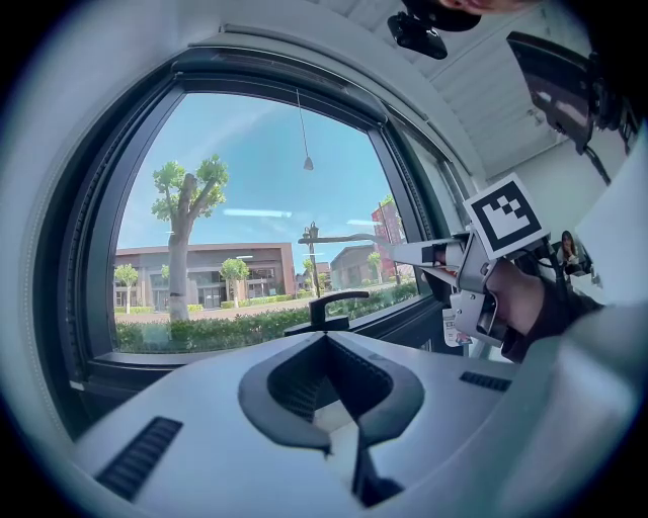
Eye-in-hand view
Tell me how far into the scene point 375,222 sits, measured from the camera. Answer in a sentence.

Point 375,222 appears at a camera distance of 47.6 cm.

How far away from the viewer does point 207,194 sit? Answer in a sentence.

Relative to the camera, point 207,194 sits at a depth of 28.4 cm.

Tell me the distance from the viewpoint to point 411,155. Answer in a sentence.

In this image, the depth of point 411,155 is roughly 48.0 cm.

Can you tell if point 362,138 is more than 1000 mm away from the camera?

No.

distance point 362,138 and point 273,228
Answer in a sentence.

The distance of point 362,138 from point 273,228 is about 61.4 cm.

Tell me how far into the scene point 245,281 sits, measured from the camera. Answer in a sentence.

The distance between the lens and point 245,281 is 28.4 cm.

